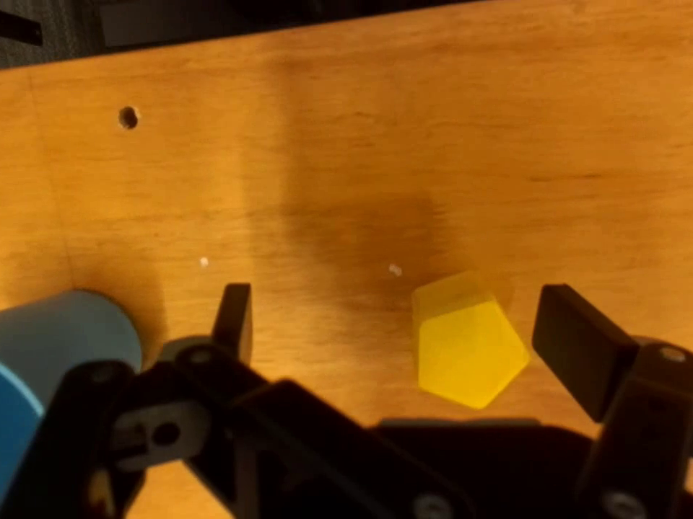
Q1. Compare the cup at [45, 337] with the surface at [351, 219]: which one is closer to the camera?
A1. Of the cup at [45, 337] and the surface at [351, 219], the shallower in depth is the cup at [45, 337].

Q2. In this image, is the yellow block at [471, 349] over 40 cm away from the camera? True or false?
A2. false

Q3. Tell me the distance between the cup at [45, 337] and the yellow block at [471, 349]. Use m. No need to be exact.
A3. The real-world distance between the cup at [45, 337] and the yellow block at [471, 349] is approximately 0.14 m.

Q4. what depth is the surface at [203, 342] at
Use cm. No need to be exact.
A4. Along the camera's viewing axis, the surface at [203, 342] is 11 cm out.

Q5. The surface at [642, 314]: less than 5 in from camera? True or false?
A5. false

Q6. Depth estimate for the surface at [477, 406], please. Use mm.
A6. The surface at [477, 406] sits 173 mm from the camera.

